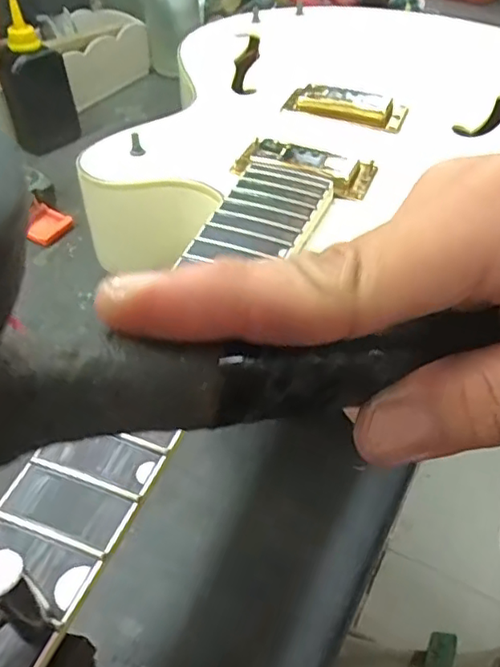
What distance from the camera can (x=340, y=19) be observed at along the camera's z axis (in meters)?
0.667

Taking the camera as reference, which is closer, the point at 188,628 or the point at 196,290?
the point at 196,290

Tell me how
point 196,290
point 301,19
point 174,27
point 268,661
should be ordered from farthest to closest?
point 174,27 > point 301,19 > point 268,661 > point 196,290

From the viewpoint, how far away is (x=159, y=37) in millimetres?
754

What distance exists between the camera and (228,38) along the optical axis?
1.926 ft

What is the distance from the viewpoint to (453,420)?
0.441 feet

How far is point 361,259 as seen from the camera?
0.402 feet

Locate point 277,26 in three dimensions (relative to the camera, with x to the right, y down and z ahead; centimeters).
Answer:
(3.1, -34.6, 66.3)

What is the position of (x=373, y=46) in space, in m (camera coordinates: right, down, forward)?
(0.149, -0.347, 0.701)

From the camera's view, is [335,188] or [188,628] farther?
[335,188]

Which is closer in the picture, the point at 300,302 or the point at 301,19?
the point at 300,302

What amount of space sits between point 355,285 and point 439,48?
0.666 metres

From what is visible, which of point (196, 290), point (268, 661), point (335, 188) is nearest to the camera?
point (196, 290)

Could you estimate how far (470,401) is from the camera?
133mm

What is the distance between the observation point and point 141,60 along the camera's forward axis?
754 millimetres

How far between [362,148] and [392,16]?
0.300m

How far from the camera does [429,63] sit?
695 millimetres

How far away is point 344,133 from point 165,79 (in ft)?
1.268

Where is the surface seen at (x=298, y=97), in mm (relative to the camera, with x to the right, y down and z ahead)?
(37, -179, 447)

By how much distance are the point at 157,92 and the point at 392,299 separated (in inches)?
26.96

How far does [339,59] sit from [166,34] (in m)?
0.219

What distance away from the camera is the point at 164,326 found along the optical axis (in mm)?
119
